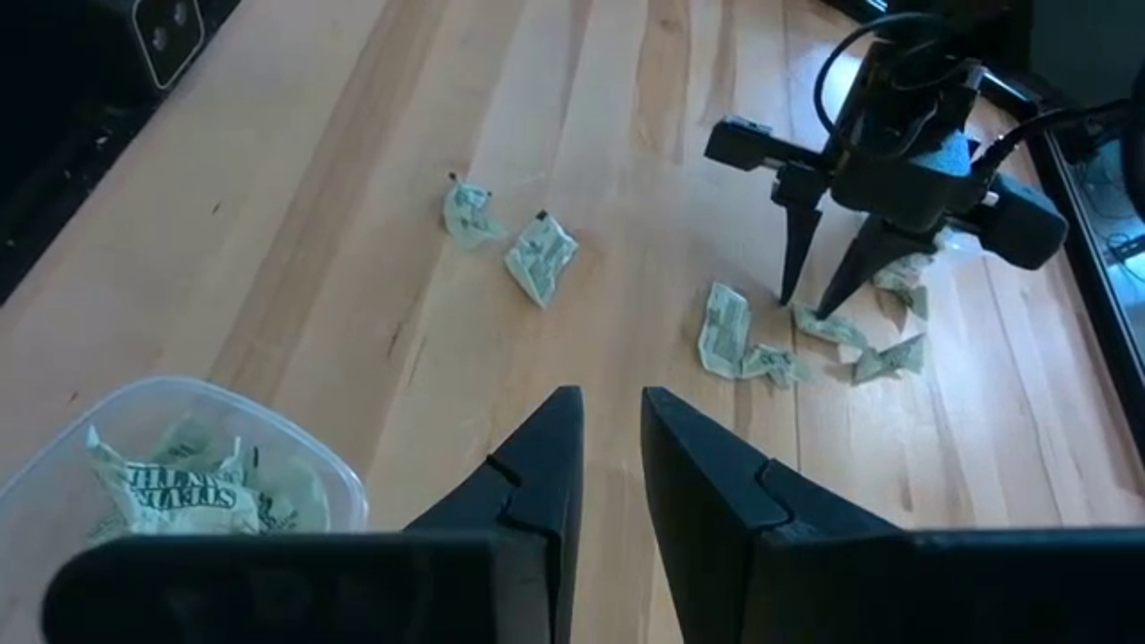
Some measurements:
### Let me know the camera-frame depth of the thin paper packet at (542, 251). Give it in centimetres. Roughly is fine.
Roughly 31 cm

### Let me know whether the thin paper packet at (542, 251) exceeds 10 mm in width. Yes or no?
Yes

